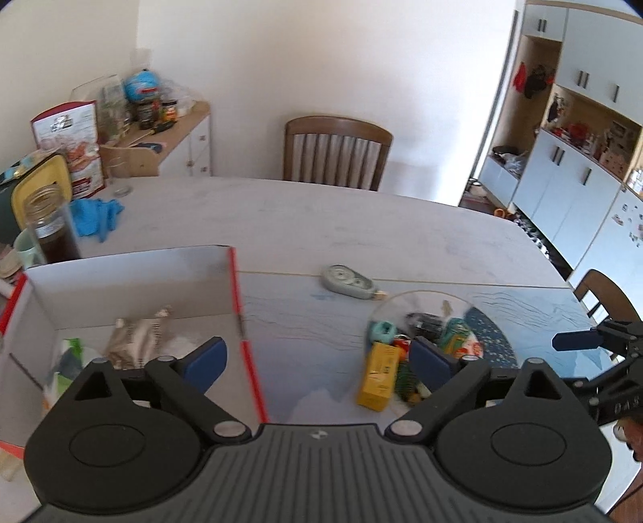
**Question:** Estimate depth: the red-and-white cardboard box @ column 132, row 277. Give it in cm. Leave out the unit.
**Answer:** 29

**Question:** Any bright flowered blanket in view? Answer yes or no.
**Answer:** no

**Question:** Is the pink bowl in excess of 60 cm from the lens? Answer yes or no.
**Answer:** not in the image

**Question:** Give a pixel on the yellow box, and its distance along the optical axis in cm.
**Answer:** column 377, row 377, 30 cm

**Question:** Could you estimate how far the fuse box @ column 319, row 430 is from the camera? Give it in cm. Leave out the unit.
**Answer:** not found

